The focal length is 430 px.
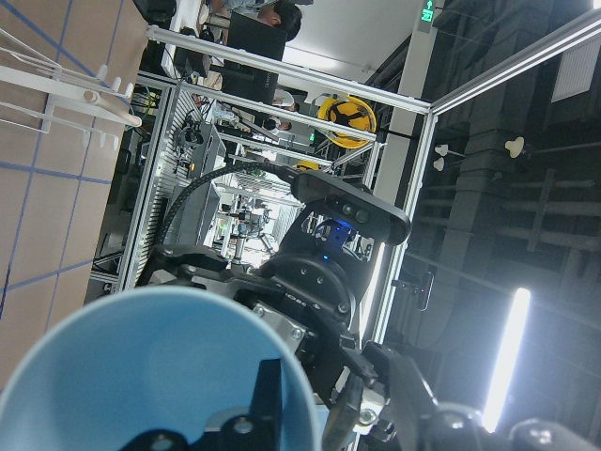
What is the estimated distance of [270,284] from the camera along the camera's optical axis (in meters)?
0.249

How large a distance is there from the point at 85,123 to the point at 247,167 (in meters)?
0.846

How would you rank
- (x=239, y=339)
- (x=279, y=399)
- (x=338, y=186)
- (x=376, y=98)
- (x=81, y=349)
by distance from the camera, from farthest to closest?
(x=376, y=98), (x=338, y=186), (x=239, y=339), (x=81, y=349), (x=279, y=399)

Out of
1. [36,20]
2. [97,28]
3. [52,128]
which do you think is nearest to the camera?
[36,20]

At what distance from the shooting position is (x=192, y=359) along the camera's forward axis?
0.597ft

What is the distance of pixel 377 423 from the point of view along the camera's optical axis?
0.676ft

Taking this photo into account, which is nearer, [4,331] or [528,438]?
[528,438]

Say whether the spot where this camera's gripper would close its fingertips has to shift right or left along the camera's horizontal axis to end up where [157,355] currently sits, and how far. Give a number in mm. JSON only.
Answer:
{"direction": "left", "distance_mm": 72}

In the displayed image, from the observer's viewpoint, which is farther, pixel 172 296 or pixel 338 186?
pixel 338 186

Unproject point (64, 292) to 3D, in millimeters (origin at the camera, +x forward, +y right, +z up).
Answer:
(1144, -633, -179)

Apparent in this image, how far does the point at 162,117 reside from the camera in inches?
66.85

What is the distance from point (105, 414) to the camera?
166 millimetres

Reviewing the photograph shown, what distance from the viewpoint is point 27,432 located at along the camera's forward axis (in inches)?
5.56

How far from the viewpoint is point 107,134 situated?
116.3 cm

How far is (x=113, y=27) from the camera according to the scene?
40.94 inches

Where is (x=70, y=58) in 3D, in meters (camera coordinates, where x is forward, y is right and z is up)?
(0.877, -0.473, 0.337)

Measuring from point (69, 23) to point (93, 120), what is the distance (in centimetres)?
26.2

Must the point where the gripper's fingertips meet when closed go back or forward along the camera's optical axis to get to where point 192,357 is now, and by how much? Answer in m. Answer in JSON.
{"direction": "forward", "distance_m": 0.021}

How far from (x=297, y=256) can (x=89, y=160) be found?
3.255 feet

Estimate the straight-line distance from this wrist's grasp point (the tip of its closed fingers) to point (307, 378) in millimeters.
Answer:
70

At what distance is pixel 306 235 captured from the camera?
0.977 ft

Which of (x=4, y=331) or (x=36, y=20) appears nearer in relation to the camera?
(x=36, y=20)

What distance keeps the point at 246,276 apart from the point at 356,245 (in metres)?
0.098

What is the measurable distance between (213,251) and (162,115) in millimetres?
1583

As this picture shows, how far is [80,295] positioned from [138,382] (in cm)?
124.6

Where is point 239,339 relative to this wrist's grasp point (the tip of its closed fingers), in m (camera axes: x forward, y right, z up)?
(0.015, -0.038, 0.012)

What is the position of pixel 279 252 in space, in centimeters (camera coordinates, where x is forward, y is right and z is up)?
(28.9, -1.7, -1.8)
